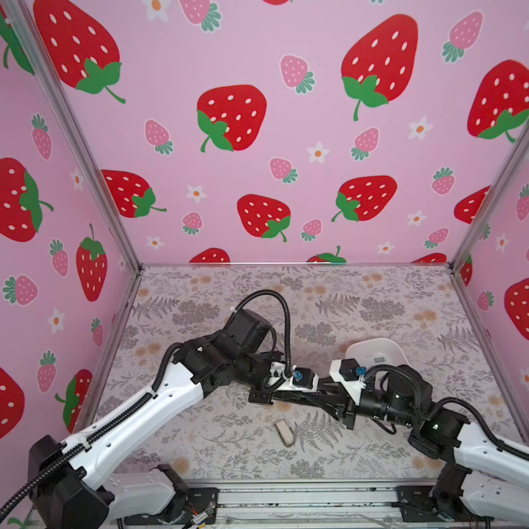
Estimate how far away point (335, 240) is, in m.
1.206
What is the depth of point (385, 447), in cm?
84.0
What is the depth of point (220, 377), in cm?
51.8
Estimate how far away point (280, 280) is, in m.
1.196
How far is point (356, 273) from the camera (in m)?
1.219
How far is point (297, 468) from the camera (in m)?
0.808
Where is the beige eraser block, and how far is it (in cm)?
(282, 427), 84.3 cm
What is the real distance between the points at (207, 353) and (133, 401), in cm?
12.1
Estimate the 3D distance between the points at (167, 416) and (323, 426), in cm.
50.3
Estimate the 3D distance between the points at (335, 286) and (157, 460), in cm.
75.1
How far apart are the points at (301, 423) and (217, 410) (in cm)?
22.5
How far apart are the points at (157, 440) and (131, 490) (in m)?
0.330
